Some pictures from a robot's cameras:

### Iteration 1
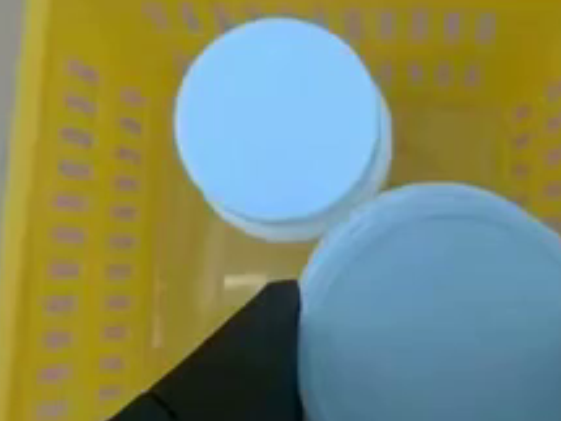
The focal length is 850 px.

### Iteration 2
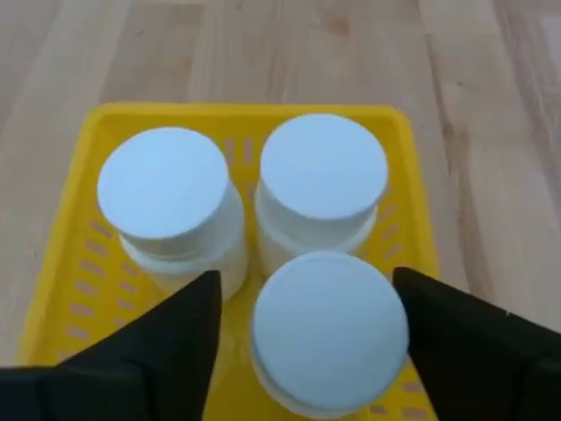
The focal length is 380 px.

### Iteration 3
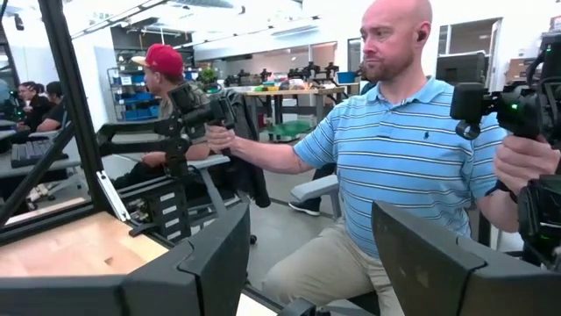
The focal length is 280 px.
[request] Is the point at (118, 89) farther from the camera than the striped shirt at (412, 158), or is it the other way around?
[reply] point at (118, 89)
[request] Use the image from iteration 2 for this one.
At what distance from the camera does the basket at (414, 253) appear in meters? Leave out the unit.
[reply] 0.112
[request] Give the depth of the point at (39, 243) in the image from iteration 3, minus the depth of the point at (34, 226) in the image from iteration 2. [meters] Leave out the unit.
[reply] 0.426
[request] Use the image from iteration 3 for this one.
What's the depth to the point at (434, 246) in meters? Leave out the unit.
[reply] 0.069
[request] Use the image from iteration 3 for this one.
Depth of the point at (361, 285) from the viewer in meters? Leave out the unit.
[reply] 0.834
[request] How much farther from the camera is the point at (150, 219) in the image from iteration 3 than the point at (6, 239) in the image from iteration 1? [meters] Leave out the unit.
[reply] 0.675
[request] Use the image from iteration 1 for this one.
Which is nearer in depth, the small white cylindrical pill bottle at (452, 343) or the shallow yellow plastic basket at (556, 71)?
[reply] small white cylindrical pill bottle
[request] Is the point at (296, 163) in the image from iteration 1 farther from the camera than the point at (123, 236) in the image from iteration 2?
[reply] yes
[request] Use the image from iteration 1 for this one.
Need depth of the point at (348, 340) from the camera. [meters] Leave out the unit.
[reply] 0.092
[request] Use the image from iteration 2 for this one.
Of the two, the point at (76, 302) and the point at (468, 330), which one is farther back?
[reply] point at (76, 302)
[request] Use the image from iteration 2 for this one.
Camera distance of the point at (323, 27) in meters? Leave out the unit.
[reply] 0.239
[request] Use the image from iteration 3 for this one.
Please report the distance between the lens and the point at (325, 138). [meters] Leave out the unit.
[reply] 0.841
